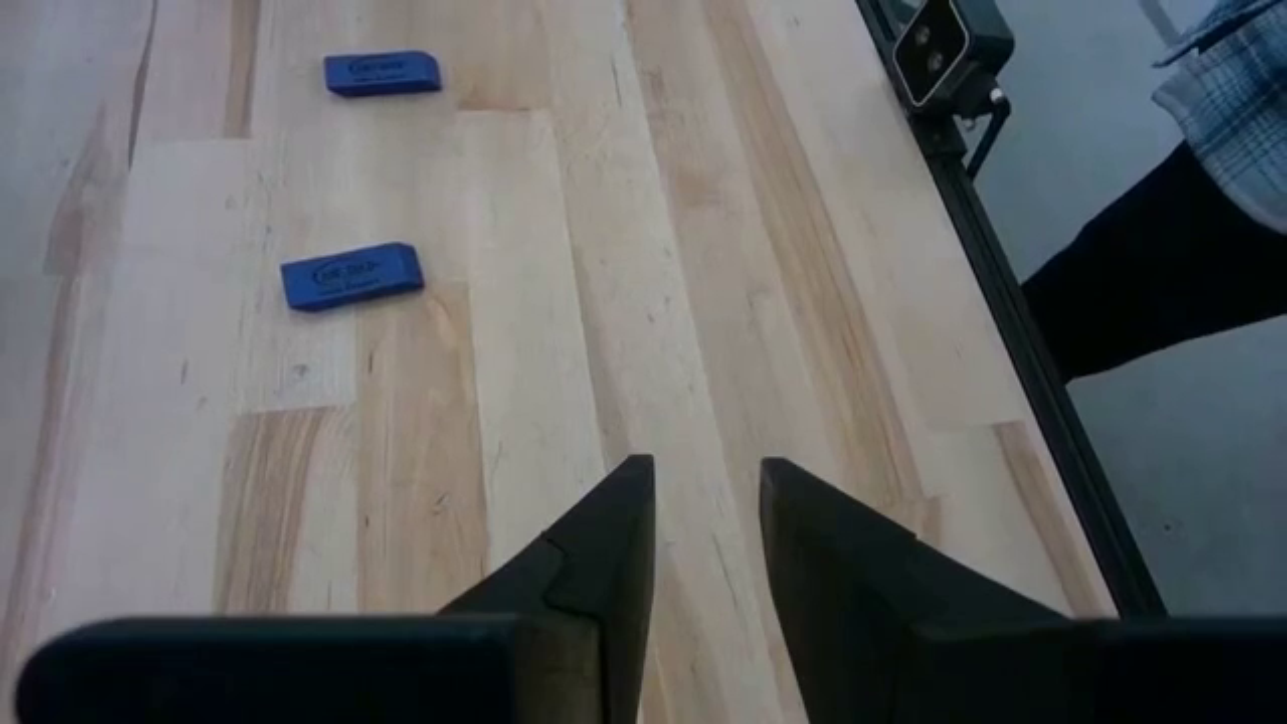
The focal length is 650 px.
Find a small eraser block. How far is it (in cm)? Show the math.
Location: (358, 274)
Endpoints: (286, 290), (417, 264)
Size in pixels = √((417 - 286)² + (290 - 264)²) = 134 px
Real size ≈ 4.8 cm
Depth = focal length · real size / size in pixels = 650 · 4.8 / 134 = 23.3 cm
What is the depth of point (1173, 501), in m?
0.973
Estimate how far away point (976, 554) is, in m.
0.248
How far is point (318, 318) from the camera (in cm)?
24.5
